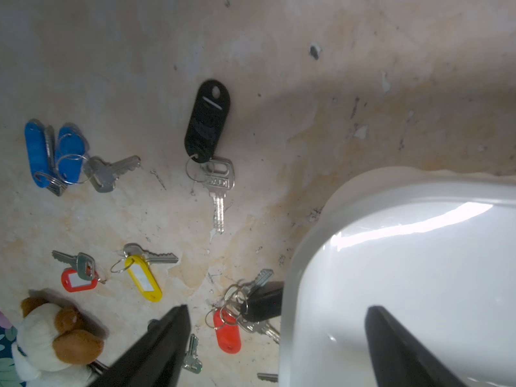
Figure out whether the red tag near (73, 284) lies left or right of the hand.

Confirmed: left.

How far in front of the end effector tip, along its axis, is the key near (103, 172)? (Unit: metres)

Around 0.097 m to go.

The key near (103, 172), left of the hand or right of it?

I'd say left.

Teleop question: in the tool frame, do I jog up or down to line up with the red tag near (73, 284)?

The gripper should go down.

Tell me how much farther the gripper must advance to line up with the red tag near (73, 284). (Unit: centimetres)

10.1 cm from the fingertips.

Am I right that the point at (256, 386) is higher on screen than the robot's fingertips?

No.

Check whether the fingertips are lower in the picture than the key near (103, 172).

Yes.

